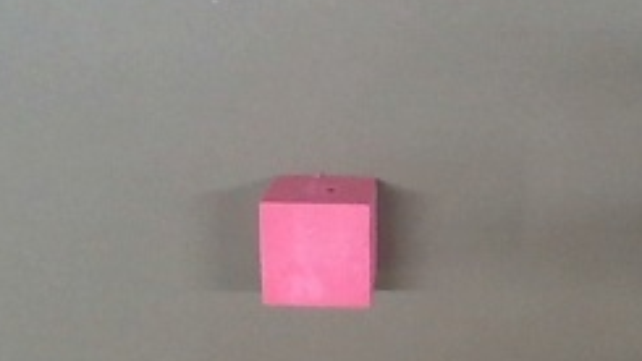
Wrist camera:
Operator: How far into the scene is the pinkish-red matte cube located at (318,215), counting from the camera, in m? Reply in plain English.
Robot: From the viewpoint of this photo, the pinkish-red matte cube located at (318,215) is 0.543 meters away.
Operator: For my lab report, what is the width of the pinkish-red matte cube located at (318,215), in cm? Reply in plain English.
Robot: The real width of the pinkish-red matte cube located at (318,215) is roughly 6.3 centimeters.
